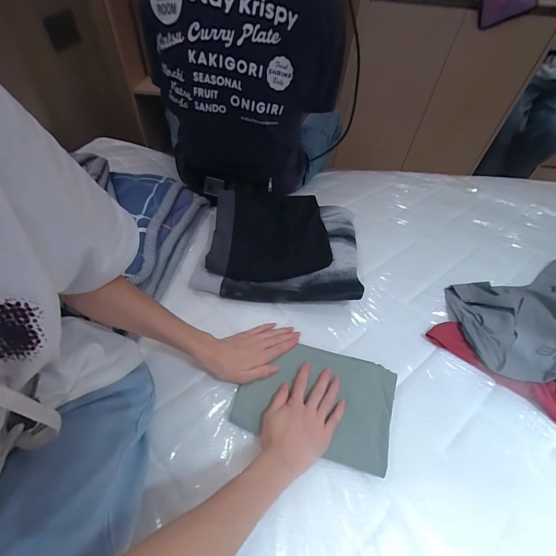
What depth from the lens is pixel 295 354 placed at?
0.518m

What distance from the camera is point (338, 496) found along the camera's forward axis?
40.0cm

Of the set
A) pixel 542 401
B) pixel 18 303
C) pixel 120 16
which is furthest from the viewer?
pixel 120 16

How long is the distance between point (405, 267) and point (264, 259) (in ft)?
1.092

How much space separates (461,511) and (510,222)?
706 mm

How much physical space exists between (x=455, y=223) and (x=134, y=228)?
791mm

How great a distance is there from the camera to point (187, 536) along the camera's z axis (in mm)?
250

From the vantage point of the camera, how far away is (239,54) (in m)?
0.562

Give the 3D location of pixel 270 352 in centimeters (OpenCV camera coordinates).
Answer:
(-1.4, 12.9, 51.0)

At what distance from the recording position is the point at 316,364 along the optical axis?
1.643 ft

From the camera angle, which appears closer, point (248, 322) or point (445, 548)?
point (445, 548)

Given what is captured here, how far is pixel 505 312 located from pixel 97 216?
0.678 metres

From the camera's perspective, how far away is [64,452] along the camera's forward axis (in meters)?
0.310

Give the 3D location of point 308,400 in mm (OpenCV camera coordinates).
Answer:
(48, 190, 455)

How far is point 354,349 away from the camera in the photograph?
535 millimetres

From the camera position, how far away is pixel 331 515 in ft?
1.270

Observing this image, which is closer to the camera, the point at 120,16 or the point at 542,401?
the point at 542,401

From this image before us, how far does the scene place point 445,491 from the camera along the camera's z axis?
41.0cm

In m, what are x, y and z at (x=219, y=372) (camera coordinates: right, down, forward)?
(-0.096, 0.154, 0.475)

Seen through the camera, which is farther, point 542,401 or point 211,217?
point 211,217

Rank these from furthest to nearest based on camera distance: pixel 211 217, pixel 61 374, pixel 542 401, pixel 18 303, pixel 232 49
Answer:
pixel 211 217, pixel 232 49, pixel 542 401, pixel 61 374, pixel 18 303

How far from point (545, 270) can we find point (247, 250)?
68.5 cm

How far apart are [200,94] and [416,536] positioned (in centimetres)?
82.3
